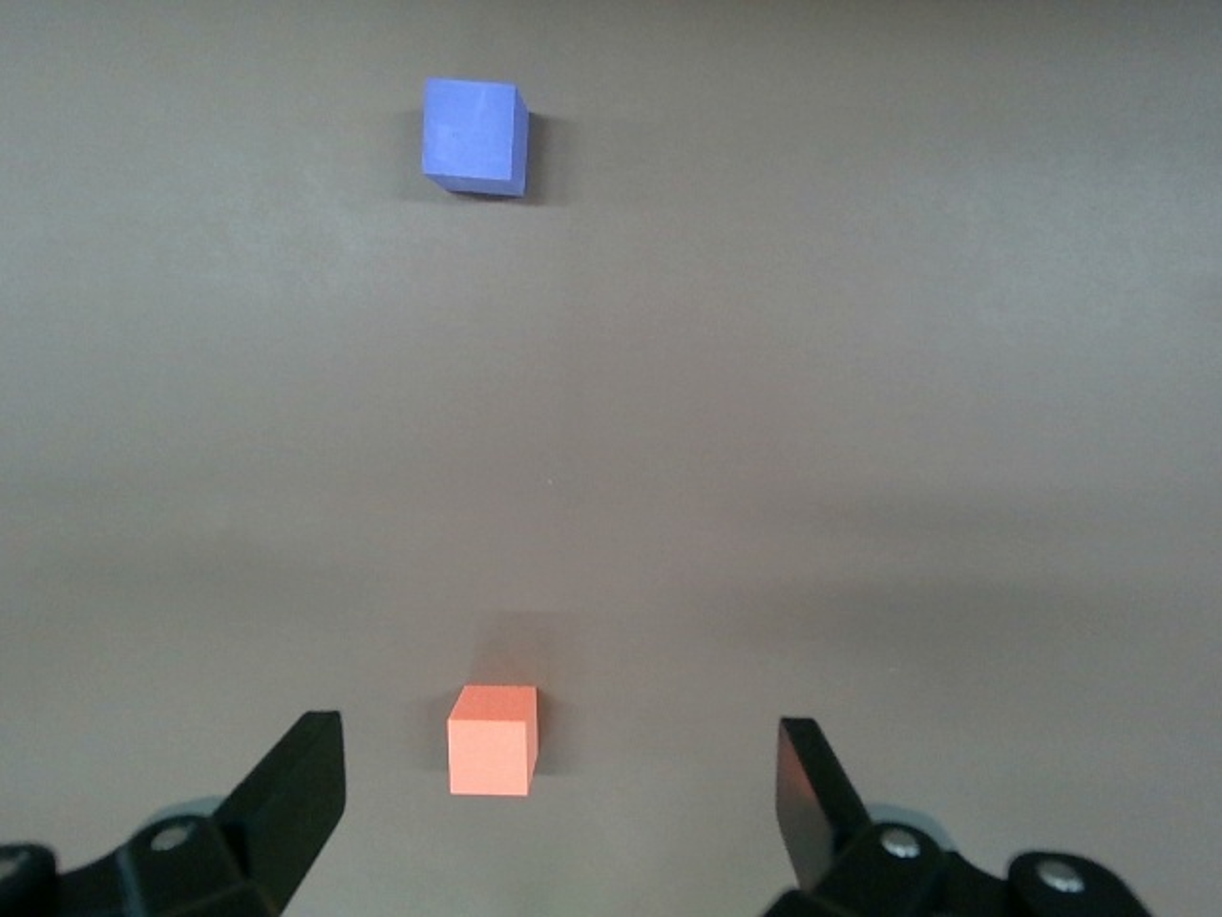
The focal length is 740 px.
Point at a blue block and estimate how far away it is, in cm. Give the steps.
Pixel: (478, 123)
Edge pixels: (425, 135), (526, 139)
Span in pixels = sqrt((526 - 425)^2 + (139 - 135)^2) = 101 px
Real span: about 6.7 cm
Distance from the camera = focal length * real span / span in pixels = 740 * 6.7 / 101 = 49.1 cm
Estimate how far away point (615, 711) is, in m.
0.61
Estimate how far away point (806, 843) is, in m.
0.13
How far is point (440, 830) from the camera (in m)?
0.64
